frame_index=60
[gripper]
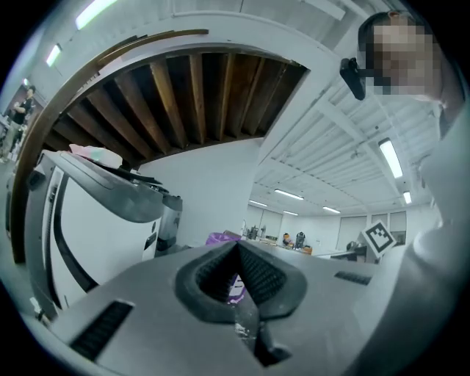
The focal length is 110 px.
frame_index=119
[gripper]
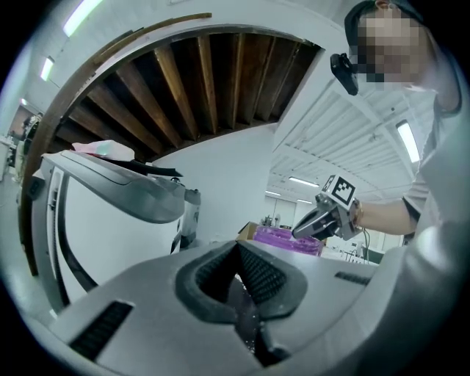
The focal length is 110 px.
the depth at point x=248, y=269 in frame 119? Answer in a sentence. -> I'd say 0.08 m.
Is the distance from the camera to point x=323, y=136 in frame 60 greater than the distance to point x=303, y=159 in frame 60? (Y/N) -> N
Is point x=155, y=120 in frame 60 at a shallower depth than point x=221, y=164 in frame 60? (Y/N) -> Y
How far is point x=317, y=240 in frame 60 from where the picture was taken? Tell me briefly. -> Roughly 4.92 m from the viewpoint.
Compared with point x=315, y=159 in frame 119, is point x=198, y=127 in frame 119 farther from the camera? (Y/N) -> N
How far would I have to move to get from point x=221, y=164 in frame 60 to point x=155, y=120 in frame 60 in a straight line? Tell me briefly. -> Straight line: 1.03 m.
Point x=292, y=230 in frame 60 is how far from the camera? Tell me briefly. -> Estimated at 5.57 m.
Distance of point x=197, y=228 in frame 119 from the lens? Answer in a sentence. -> That's 1.33 m.
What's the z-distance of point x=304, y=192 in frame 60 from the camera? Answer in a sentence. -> I'd say 3.66 m.
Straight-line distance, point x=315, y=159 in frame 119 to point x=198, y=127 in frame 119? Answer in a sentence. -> My estimate is 2.78 m.
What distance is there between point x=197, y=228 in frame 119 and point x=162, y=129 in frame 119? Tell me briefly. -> About 1.25 m apart.
